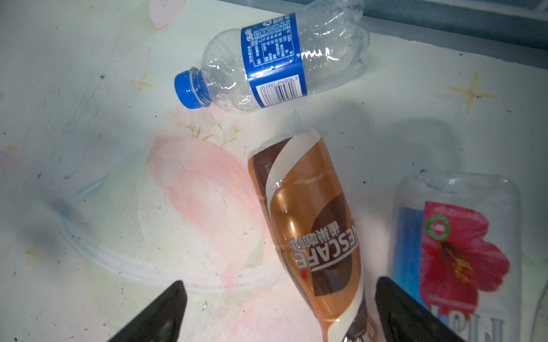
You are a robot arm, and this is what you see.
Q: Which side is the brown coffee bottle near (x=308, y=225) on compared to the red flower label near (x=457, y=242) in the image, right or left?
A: left
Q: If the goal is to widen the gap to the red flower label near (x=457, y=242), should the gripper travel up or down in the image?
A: down
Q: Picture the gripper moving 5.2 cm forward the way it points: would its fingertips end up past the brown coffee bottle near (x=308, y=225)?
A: Yes.
